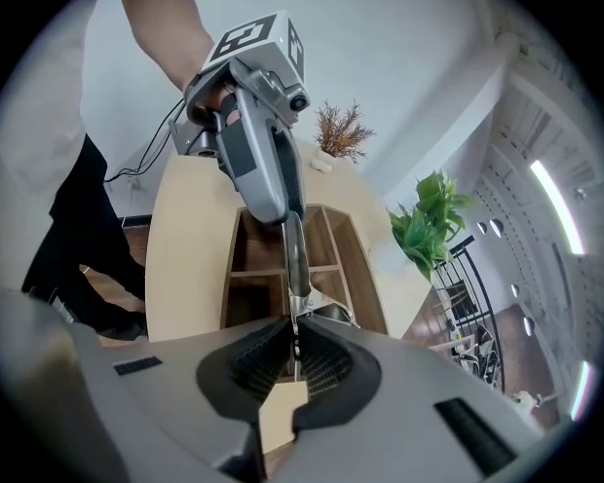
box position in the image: (x=248, y=249)
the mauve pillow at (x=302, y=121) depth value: Not in this picture.
